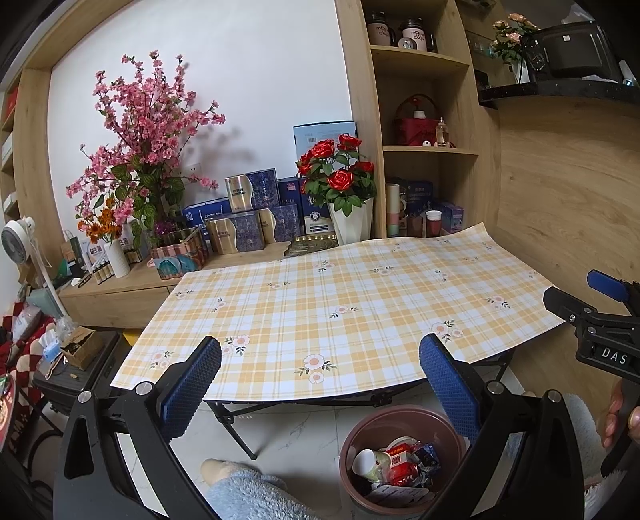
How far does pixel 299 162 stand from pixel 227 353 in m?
0.739

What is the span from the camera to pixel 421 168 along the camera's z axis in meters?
1.073

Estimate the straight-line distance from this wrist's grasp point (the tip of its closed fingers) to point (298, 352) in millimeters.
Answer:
360

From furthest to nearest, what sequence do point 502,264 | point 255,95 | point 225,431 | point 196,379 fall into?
point 255,95, point 225,431, point 502,264, point 196,379

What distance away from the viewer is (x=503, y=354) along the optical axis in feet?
1.214

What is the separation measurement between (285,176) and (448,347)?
0.994m

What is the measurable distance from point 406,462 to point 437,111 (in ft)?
4.370

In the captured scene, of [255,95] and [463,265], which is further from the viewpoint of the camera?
[255,95]

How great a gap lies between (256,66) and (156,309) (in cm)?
122.5

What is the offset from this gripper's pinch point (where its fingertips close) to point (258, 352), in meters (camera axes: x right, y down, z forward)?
(-0.120, 0.140, 0.336)

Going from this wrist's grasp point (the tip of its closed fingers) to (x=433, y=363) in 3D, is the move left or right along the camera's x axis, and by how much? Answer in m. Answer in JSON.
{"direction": "right", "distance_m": 0.052}

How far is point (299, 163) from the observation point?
90.4 cm

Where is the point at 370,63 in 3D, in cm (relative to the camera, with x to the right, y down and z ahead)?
(17.2, -66.3, 59.2)

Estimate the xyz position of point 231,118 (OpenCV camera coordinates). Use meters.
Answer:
(-0.411, -0.702, 0.967)

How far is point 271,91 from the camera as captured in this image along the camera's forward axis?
0.917m

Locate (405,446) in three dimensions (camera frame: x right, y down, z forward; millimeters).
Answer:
(202, 419, 433)

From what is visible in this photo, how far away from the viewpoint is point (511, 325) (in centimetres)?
41.7

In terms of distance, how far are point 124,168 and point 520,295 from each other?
4.966 ft

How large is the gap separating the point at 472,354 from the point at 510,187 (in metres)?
0.746

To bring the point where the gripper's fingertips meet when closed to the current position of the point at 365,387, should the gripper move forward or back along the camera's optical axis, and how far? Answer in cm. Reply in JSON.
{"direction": "forward", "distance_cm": 23.9}

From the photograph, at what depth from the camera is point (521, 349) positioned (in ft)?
2.363

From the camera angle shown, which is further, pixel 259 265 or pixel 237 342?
pixel 259 265

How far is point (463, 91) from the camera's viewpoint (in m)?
0.671

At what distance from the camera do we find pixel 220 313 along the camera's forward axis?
1.972 ft

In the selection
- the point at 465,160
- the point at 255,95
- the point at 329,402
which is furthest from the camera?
the point at 255,95

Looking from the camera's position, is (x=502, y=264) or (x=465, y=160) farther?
(x=465, y=160)

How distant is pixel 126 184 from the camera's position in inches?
32.57
